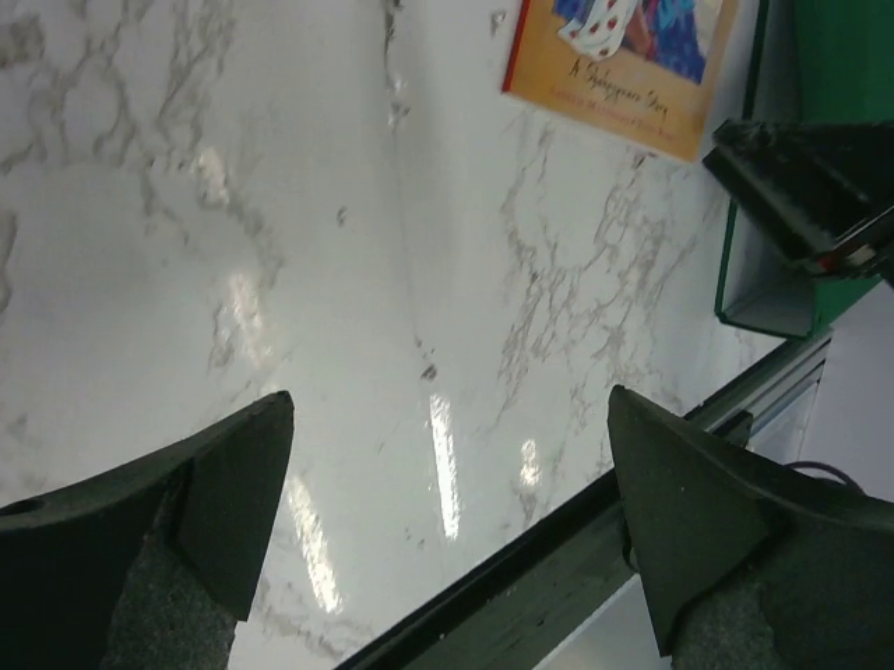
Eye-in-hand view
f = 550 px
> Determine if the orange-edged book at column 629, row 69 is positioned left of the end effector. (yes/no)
No
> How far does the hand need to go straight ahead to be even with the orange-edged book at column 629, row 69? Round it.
~18 cm
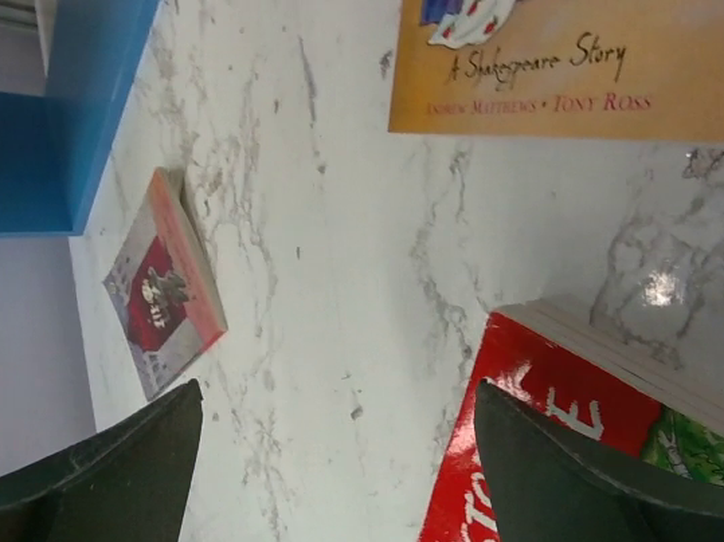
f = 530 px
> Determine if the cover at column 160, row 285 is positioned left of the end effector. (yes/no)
Yes
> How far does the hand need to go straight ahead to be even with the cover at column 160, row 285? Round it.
~21 cm
